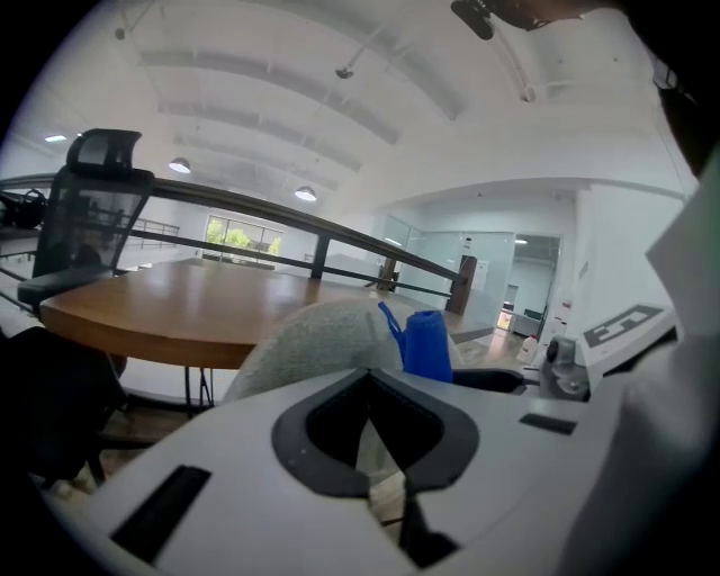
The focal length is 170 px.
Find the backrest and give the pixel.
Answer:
(320, 338)

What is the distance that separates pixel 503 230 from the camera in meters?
2.785

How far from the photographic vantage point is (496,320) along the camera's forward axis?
2732 millimetres

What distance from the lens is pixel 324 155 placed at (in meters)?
3.570

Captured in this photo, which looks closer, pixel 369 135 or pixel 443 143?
pixel 443 143

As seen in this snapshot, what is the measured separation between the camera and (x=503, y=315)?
523.0 cm

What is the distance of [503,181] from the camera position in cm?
134.7

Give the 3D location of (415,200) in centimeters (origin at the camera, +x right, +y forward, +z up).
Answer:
(86.2, 256.0, 140.0)

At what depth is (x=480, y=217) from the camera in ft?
10.433

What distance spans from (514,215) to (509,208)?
18.7cm

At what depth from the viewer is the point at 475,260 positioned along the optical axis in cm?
165.7

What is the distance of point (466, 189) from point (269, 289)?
2.410 m

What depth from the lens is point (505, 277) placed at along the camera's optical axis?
2.693 meters

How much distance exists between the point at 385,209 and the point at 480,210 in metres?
2.162

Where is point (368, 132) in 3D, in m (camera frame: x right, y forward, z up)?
(0.109, 2.765, 3.133)

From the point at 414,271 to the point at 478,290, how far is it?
65.56 inches

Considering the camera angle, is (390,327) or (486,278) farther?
(486,278)

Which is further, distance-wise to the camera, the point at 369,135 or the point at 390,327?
the point at 369,135
